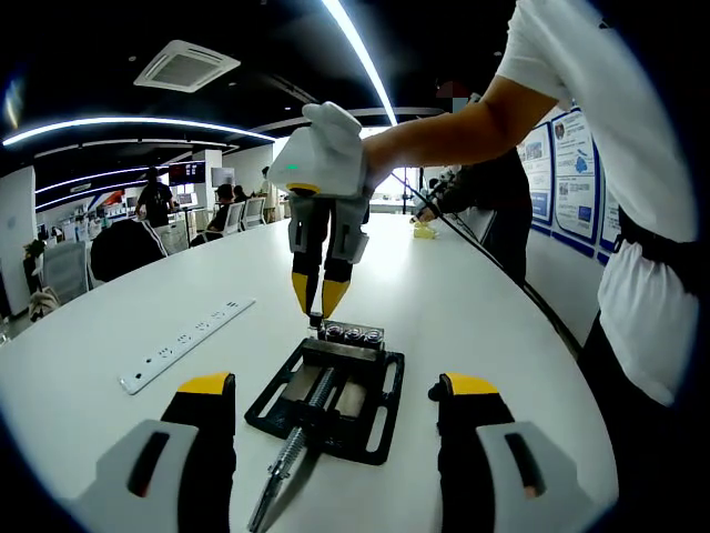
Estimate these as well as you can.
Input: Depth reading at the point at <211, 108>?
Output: 326.7 centimetres
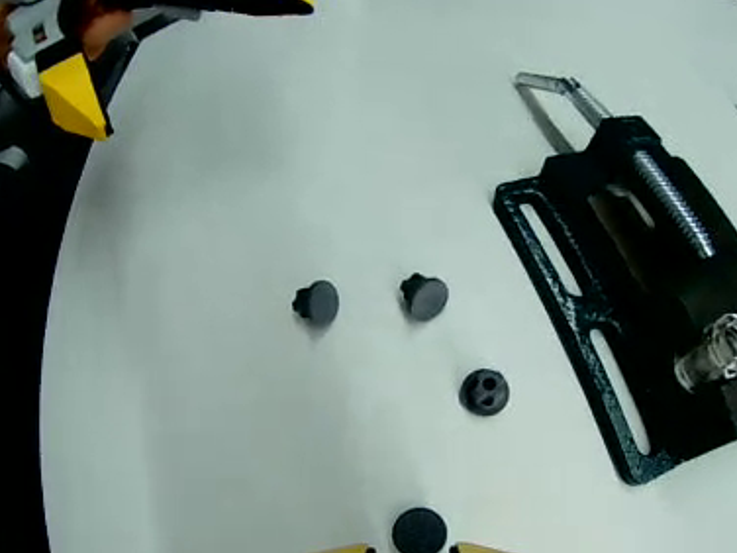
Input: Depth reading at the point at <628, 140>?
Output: 15.8 centimetres
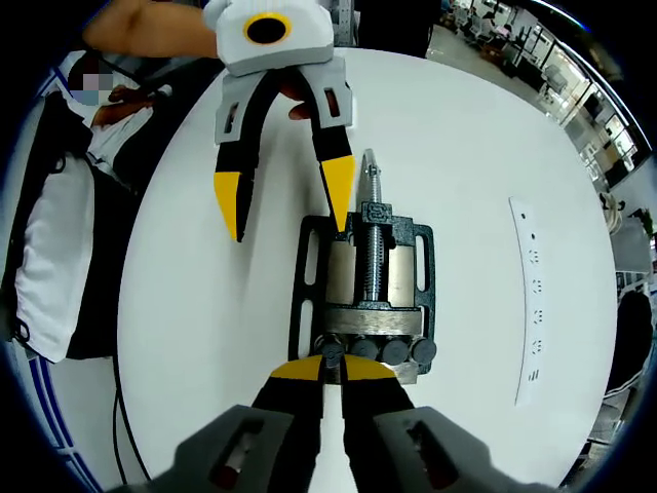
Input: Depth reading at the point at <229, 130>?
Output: 12.4 centimetres
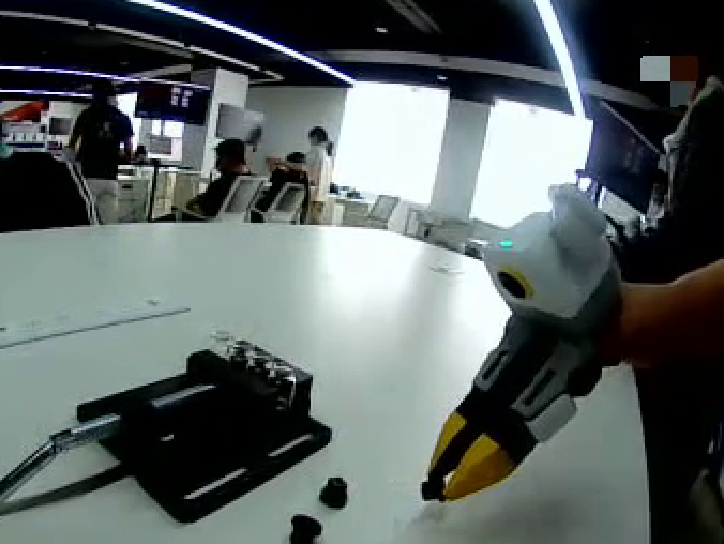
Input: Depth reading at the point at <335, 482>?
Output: 26.6 centimetres
